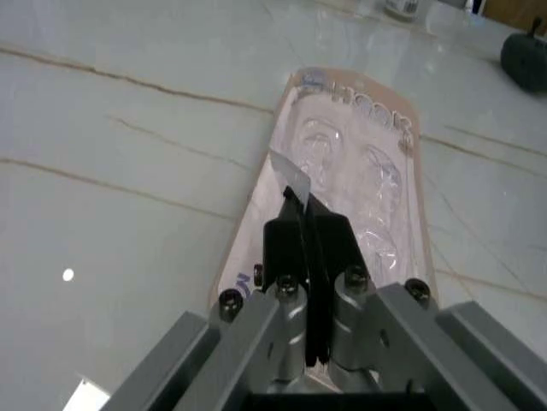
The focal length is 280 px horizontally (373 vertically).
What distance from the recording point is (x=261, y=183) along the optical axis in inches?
6.66

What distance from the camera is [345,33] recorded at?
15.00 inches

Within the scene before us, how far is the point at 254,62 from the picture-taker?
29.3 centimetres

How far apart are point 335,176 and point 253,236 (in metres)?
0.064

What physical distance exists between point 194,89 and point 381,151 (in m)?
0.162

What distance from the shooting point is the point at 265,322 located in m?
0.074

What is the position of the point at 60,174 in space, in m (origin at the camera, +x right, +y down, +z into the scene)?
(-0.131, -0.014, 0.173)

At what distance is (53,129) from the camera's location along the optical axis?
194mm

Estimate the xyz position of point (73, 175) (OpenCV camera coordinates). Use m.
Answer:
(-0.123, -0.014, 0.174)

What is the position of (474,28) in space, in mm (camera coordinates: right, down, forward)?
(375, -239, 499)

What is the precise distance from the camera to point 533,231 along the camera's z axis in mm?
210

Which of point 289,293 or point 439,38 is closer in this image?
point 289,293

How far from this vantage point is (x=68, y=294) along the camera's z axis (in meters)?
0.134

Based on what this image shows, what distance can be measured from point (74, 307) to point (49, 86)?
0.161 meters

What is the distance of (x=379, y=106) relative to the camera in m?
0.216

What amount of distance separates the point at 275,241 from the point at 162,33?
266 mm

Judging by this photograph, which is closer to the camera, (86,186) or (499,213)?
(86,186)

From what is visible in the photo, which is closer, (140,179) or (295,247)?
(295,247)

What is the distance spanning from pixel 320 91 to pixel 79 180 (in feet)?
0.572

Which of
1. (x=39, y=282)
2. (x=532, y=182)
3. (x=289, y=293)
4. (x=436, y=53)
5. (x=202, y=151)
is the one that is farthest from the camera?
(x=436, y=53)

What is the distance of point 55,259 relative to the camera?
0.143 m

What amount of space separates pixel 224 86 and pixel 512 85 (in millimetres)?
392

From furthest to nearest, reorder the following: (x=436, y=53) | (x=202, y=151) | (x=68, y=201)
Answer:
(x=436, y=53)
(x=202, y=151)
(x=68, y=201)
